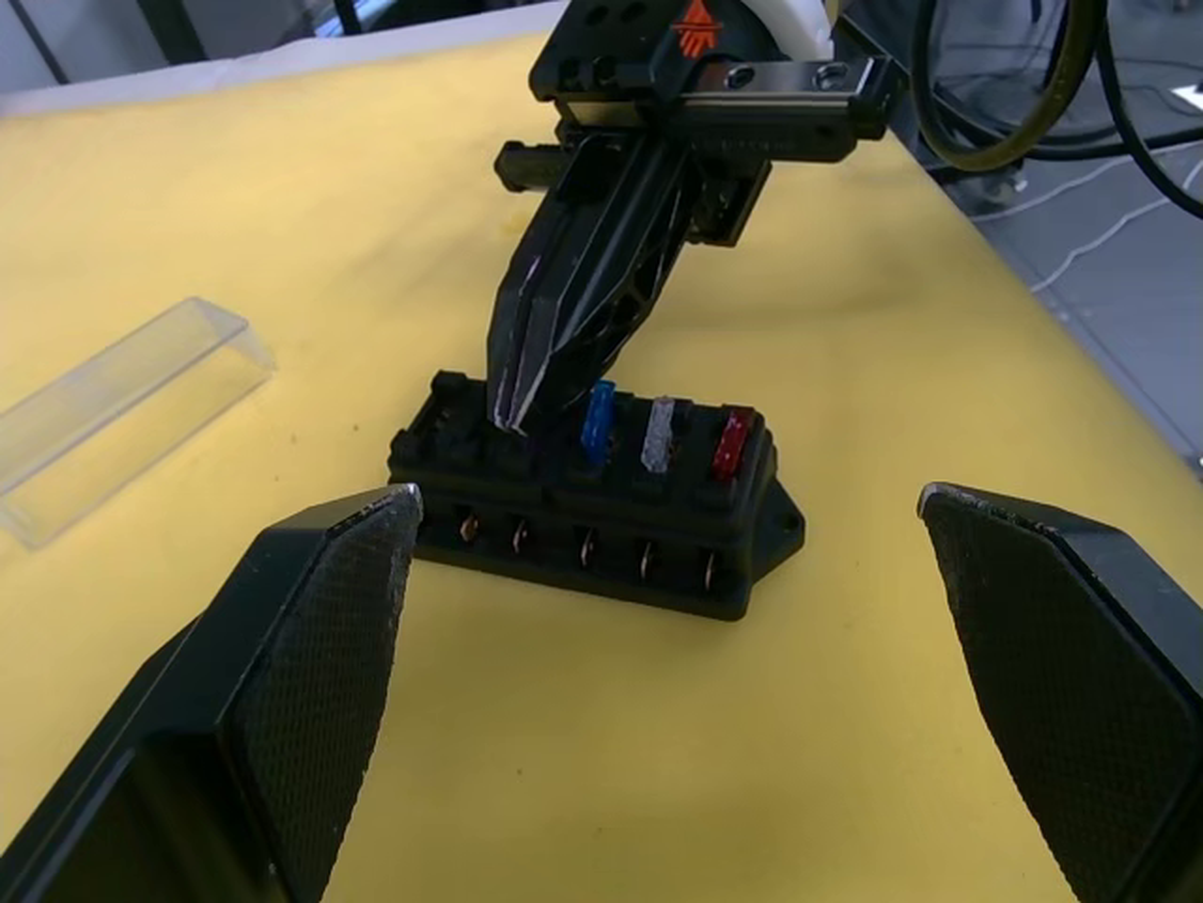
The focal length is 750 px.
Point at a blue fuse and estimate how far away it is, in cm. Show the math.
Pixel: (598, 418)
Opposite edges: (591, 463), (604, 381)
Size in the image = √((604 - 591)² + (463 - 381)²) = 83 px
Physical size ≈ 1.9 cm
Depth = focal length · physical size / size in the image = 750 · 1.9 / 83 = 17.2 cm
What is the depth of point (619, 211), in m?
0.16
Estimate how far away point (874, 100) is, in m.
0.14
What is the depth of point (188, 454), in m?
0.24
